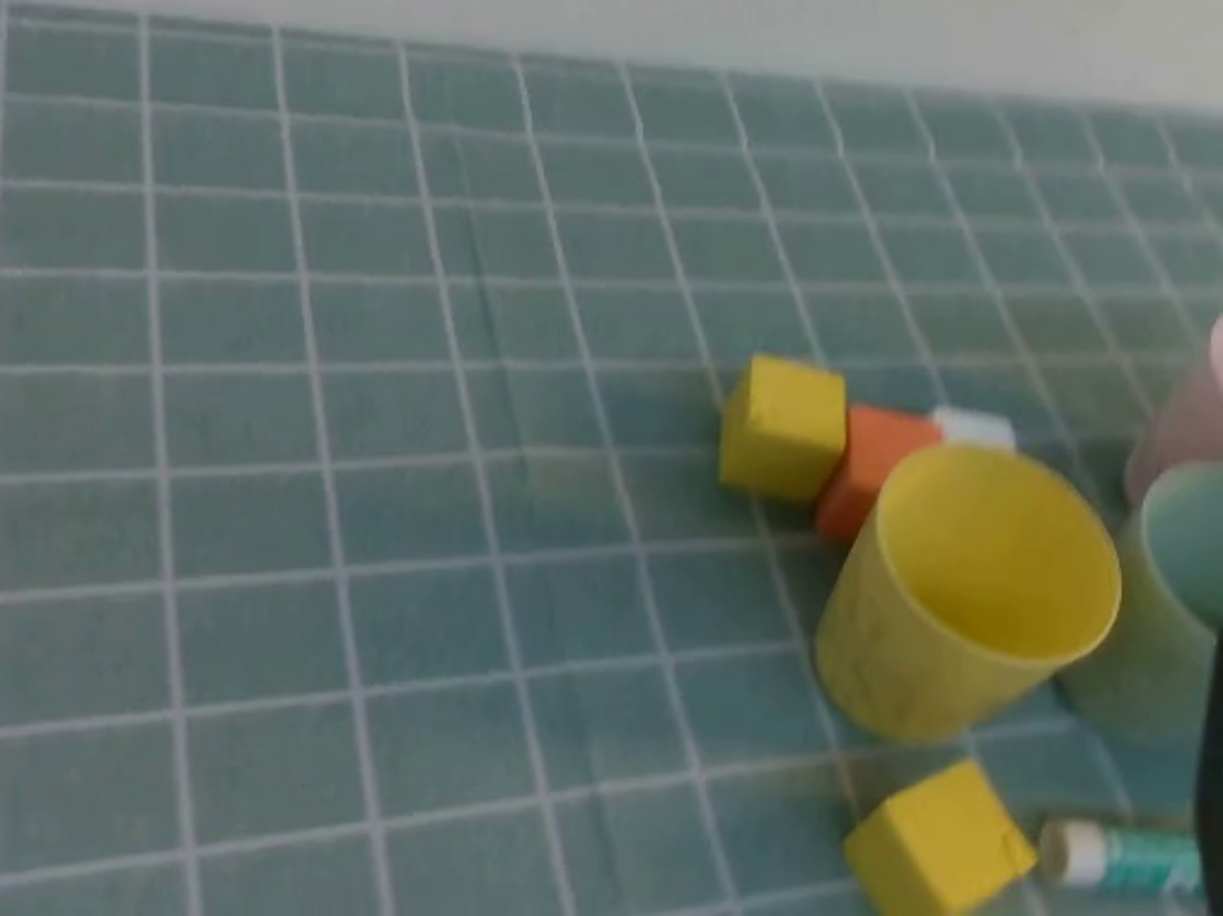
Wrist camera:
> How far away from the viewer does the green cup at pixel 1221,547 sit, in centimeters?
50.2cm.
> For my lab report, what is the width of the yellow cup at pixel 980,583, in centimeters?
7.1cm.
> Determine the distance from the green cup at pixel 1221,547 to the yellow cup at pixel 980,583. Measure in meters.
0.089m.
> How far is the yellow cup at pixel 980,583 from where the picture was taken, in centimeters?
47.9cm.
